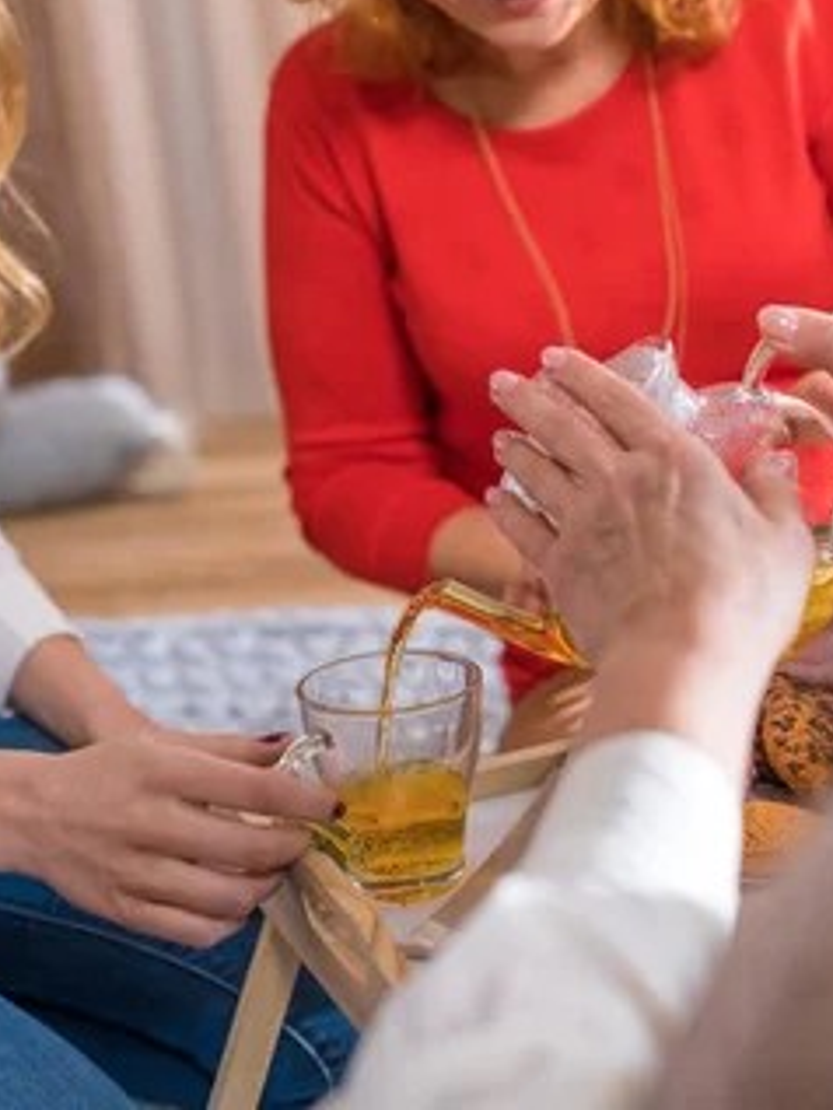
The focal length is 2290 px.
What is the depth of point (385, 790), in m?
1.131
